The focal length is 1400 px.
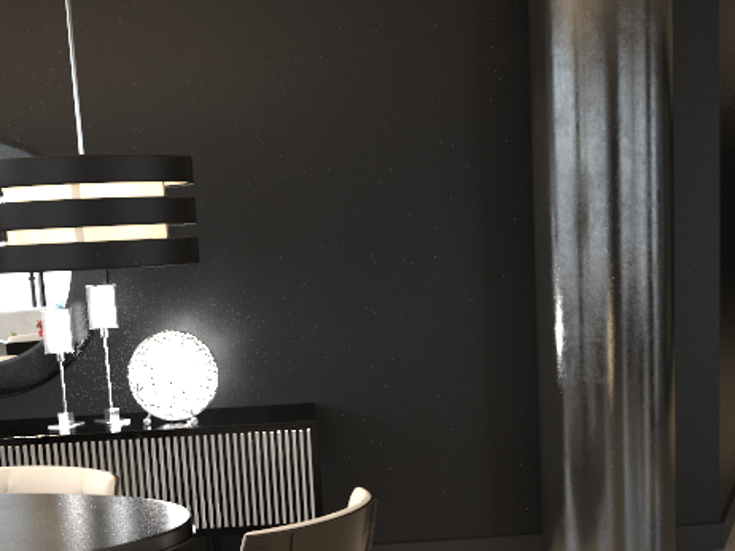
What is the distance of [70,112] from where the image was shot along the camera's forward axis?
19.6 feet

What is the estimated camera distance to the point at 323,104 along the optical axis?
19.8ft

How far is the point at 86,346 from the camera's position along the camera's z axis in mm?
5994

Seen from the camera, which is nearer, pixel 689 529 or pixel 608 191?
pixel 608 191

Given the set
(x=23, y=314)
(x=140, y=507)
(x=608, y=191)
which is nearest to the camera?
(x=140, y=507)

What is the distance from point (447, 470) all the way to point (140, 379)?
1.45 metres

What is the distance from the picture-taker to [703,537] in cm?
616

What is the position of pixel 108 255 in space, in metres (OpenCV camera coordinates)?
(-0.60, -0.04, 3.34)

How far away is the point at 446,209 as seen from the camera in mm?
6071

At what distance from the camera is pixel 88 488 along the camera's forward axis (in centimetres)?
422

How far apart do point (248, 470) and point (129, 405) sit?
0.81 meters

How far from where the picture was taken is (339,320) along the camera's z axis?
6.05m

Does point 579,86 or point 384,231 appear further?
point 384,231

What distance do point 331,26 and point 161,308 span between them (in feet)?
4.44

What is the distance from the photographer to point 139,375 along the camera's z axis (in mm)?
5486

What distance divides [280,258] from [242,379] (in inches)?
21.1

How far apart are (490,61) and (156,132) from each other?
141 cm

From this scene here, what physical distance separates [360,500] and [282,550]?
1.14 feet

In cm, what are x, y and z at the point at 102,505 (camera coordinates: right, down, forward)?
(-73, 63, 384)

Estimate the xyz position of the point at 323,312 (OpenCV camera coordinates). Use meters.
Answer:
(-0.19, 0.16, 6.05)

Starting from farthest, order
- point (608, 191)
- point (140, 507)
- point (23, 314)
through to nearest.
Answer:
point (23, 314)
point (608, 191)
point (140, 507)

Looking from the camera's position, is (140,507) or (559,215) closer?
(140,507)

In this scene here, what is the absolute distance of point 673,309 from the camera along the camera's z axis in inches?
220
